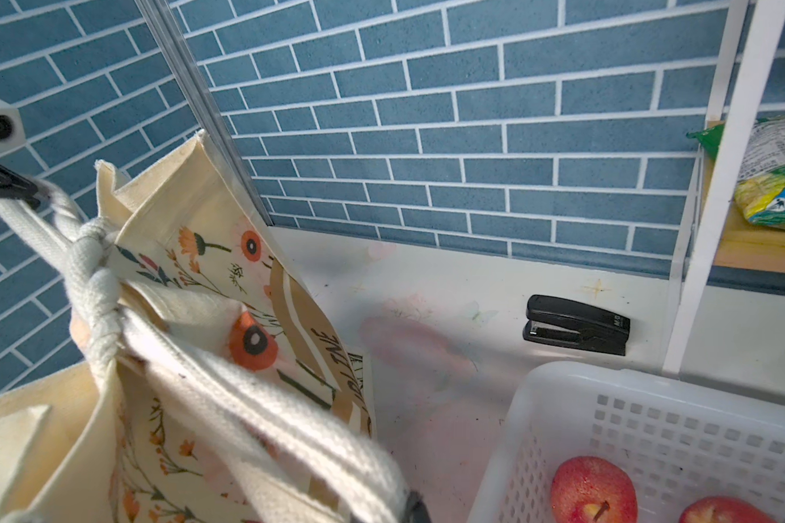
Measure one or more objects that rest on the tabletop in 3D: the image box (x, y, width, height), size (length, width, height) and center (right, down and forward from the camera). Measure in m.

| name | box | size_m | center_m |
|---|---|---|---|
| black stapler | [522, 294, 109, 62] | [0.101, 0.027, 0.047] | [0.196, 0.069, 0.416] |

